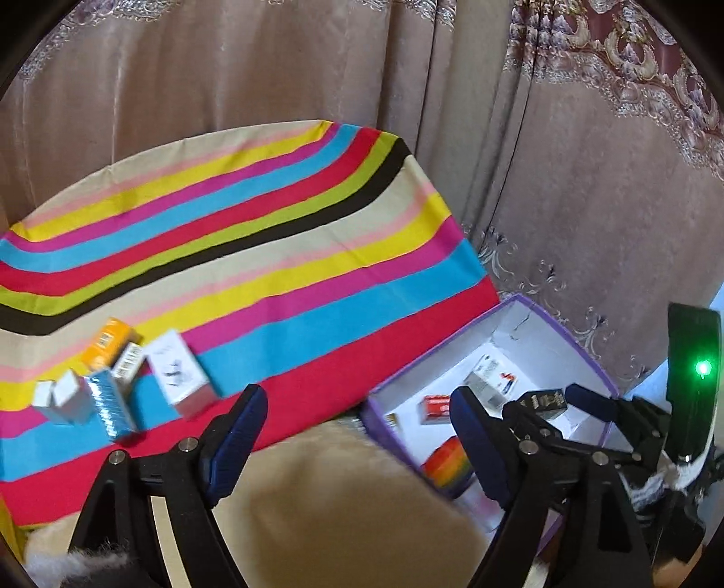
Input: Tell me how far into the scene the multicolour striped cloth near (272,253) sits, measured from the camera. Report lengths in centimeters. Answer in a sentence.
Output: The multicolour striped cloth near (272,253) sits about 40.4 centimeters away.
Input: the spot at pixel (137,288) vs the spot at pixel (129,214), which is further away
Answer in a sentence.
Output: That would be the spot at pixel (129,214).
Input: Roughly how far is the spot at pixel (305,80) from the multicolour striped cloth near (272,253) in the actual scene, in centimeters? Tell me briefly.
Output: roughly 46.3 centimeters
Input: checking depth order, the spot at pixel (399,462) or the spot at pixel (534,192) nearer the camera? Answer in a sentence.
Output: The spot at pixel (399,462) is in front.
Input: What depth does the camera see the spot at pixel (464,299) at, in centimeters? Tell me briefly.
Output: 37.2 centimeters from the camera.
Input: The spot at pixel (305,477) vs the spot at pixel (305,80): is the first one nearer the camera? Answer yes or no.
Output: Yes.
